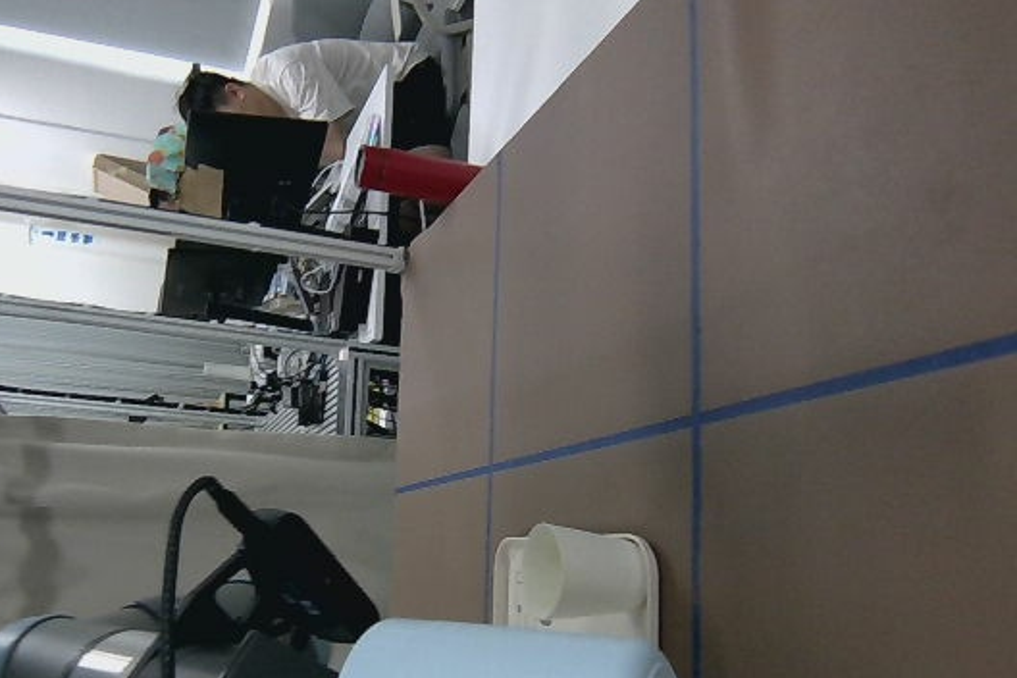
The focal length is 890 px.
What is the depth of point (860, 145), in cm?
53.8
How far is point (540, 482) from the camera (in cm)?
92.2
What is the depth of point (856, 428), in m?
0.523
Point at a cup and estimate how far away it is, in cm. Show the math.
Position in the image: (578, 573)
Edge pixels: (521, 572), (646, 572)
Size in pixels = 646 - 521 = 125 px
Real size ≈ 10.2 cm
Depth = focal length × real size / size in pixels = 890 × 10.2 / 125 = 72.6 cm
